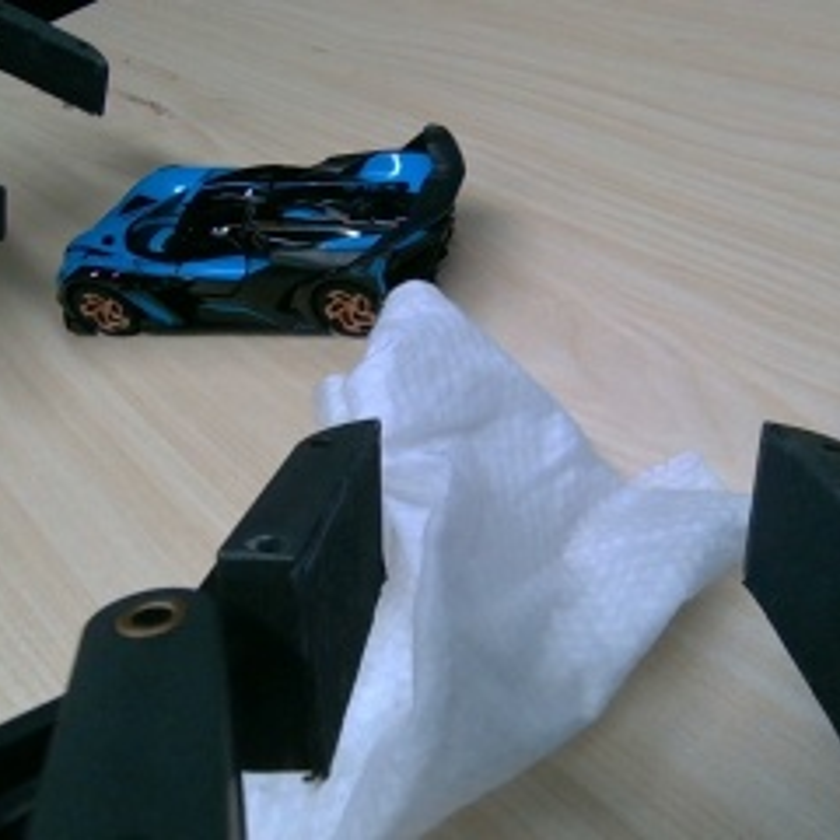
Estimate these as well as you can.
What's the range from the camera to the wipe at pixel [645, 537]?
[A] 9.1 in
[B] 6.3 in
B
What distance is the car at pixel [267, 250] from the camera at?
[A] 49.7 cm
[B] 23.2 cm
B
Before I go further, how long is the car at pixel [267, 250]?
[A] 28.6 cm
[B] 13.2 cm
B
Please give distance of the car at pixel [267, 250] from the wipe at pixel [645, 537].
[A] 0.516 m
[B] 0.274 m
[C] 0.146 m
C
